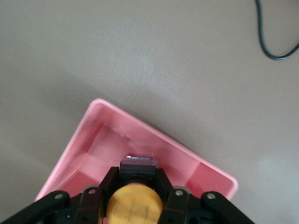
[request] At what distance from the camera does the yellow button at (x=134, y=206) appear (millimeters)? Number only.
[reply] 119
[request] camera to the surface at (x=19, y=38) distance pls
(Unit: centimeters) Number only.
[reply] 20.4
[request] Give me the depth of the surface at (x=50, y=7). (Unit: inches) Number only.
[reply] 8.0
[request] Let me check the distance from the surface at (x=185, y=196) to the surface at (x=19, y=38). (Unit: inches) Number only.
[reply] 9.3
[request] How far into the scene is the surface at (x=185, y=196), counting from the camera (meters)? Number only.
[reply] 0.112
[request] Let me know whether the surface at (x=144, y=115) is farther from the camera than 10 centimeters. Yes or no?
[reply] Yes
